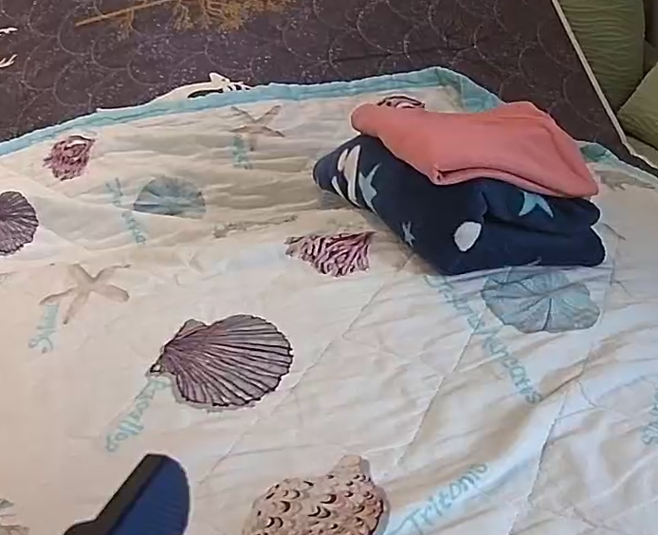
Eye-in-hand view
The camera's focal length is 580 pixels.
Looking through the camera, the point at (404, 3) is about 1.114 metres away.
The scene depth at the deer-print mattress near (152, 12) is 1.056 metres.
A string stretched from the seashell quilt near (360, 382) to the folded pink garment near (484, 145) would measure 0.250 metres.
